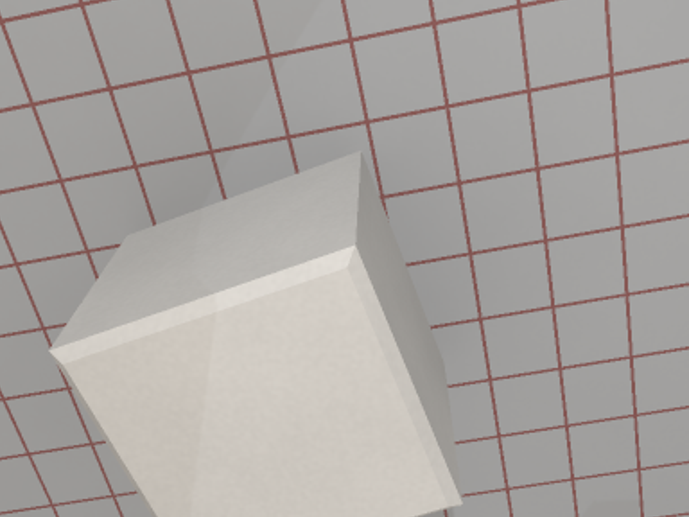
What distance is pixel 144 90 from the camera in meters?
0.117

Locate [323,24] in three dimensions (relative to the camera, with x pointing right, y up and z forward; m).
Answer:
(-0.003, 0.030, 0.113)

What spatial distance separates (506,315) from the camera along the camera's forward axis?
128mm

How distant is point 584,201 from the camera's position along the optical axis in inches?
4.76

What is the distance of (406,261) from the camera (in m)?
0.125

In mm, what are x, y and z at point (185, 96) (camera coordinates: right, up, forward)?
(-21, 22, 117)

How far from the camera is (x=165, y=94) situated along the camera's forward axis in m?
0.117

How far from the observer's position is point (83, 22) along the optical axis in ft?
0.373

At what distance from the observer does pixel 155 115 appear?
0.388ft

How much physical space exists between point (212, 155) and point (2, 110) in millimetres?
28

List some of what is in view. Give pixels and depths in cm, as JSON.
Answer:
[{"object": "cube", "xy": [268, 372], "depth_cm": 9.2}]

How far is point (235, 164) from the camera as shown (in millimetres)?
120
